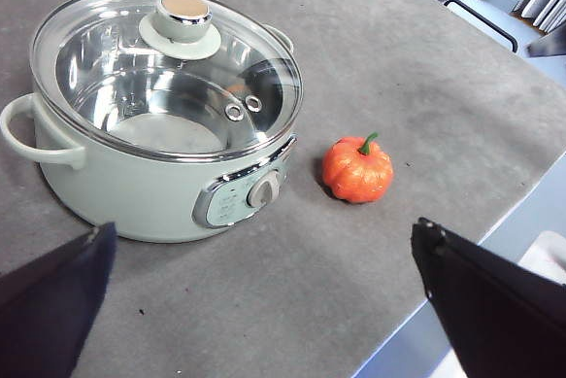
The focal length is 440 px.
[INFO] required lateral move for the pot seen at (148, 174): Left.
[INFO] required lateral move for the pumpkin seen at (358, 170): Right.
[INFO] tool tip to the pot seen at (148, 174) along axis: 19.3cm.
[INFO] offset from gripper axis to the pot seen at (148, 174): Left 9.0cm / down 6.7cm.
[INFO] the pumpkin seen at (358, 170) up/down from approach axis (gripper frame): Down 13.0cm.
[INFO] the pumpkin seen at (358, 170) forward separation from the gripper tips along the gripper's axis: 34.3cm.
